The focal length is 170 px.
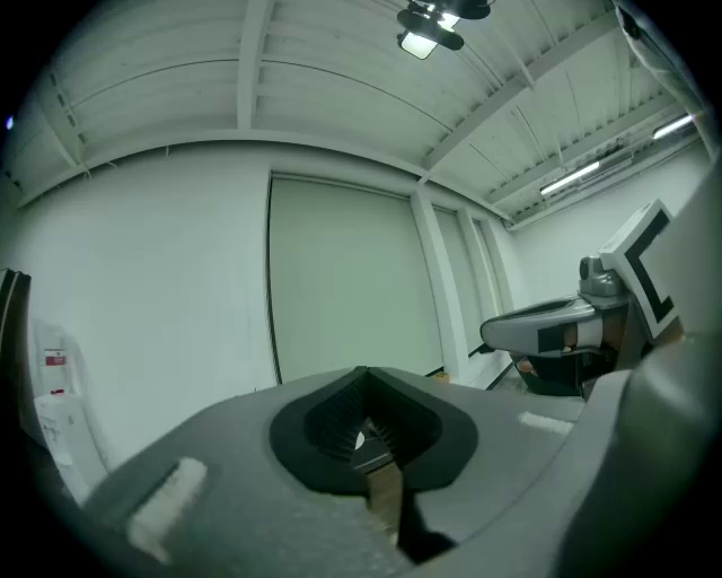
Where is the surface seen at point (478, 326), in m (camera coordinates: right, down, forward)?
(1.492, 0.529, 1.847)

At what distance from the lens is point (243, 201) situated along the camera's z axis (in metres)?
0.943

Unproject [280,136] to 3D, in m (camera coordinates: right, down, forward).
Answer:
(-0.613, -1.147, 0.983)

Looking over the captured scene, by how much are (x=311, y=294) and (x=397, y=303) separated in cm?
73.1

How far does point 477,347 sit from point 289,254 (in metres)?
2.277

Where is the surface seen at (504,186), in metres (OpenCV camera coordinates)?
(2.206, -1.496, 1.901)

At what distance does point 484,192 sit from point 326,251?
2.585 m

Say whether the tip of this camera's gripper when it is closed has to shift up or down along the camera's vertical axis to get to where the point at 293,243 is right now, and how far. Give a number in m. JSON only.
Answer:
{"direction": "up", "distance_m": 0.367}

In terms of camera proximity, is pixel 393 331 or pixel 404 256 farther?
pixel 404 256

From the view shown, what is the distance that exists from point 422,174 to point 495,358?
89.85 inches

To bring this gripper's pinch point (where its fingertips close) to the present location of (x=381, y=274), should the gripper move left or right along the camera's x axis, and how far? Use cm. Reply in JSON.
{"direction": "right", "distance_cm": 18.0}

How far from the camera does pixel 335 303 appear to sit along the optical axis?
1247mm

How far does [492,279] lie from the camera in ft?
7.323

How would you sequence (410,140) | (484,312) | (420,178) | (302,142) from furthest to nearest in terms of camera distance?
(484,312)
(420,178)
(410,140)
(302,142)

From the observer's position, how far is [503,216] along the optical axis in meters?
2.519

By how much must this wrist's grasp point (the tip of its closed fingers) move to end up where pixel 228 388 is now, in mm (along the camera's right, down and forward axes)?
(-710, 504, 576)

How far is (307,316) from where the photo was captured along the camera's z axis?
1.151 m

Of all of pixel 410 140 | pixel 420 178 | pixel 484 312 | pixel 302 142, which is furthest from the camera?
pixel 484 312

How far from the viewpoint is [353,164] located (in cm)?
138.0

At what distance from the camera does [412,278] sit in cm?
157.8

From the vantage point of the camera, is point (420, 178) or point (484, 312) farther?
point (484, 312)

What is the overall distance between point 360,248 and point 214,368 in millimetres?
1308

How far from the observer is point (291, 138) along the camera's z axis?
3.371 ft

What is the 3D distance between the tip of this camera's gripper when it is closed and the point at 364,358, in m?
1.246

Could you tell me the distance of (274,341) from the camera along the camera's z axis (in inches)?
40.64

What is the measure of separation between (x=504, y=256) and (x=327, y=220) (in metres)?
2.860
